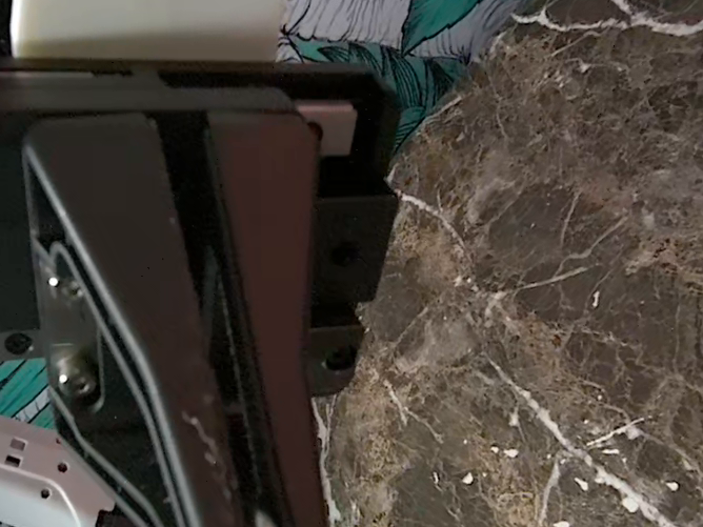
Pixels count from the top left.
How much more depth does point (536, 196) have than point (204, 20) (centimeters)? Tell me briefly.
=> Close to 38.2 centimeters.
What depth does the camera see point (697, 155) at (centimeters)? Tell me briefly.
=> Looks like 43.9 centimeters.
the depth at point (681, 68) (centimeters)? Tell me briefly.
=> Estimated at 48.1 centimeters.
